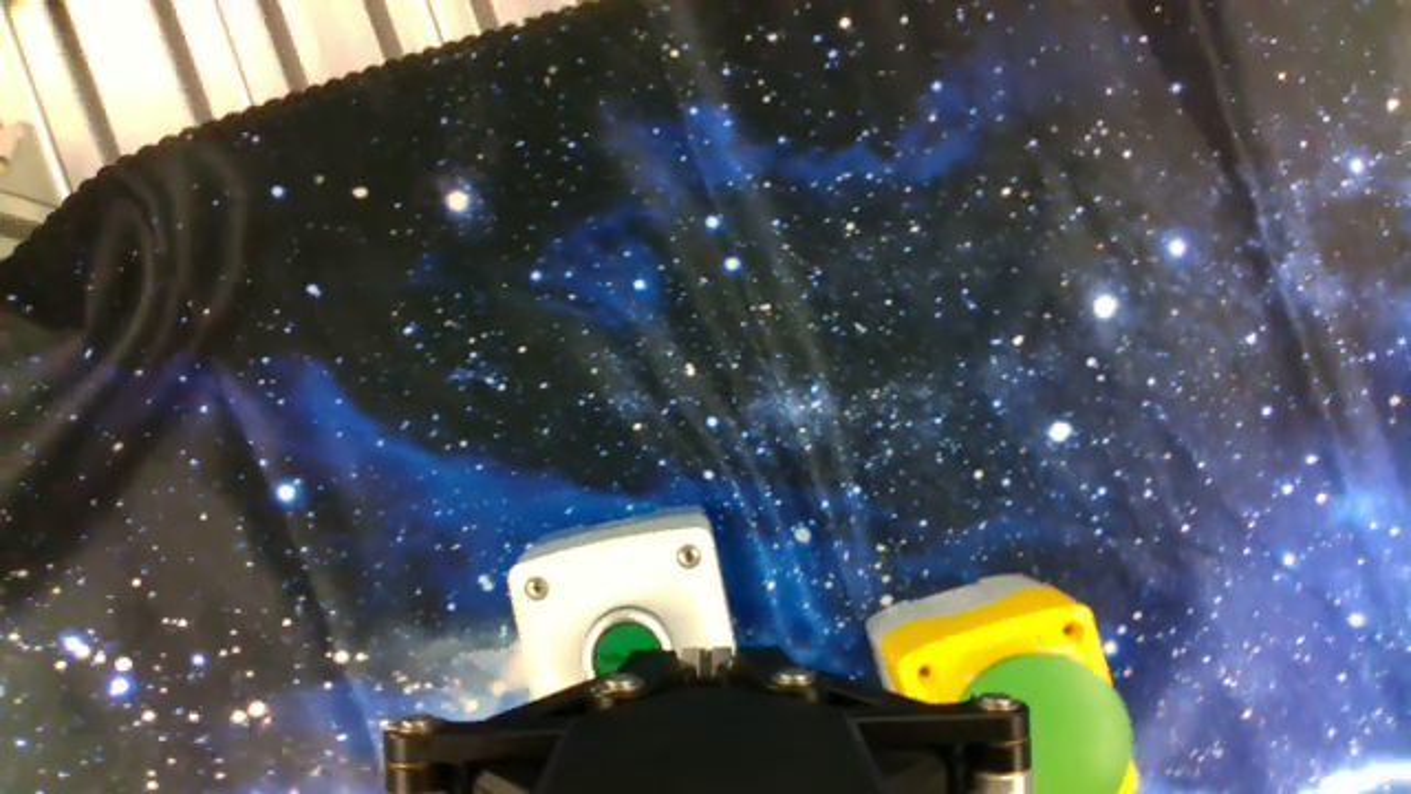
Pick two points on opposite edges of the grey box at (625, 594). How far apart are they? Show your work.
Real span: about 7.4 cm
Edges: (513, 624), (720, 570)
Span in pixels = sqrt((720 - 513)^2 + (624 - 570)^2) = 214 px
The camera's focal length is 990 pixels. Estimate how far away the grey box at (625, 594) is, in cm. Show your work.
Depth = focal length * real span / span in pixels = 990 * 7.4 / 214 = 34.2 cm
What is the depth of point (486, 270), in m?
0.400
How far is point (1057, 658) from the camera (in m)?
0.321
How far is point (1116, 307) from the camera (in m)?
0.405
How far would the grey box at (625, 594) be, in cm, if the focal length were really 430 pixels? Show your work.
Depth = focal length * real span / span in pixels = 430 * 7.4 / 214 = 14.9 cm
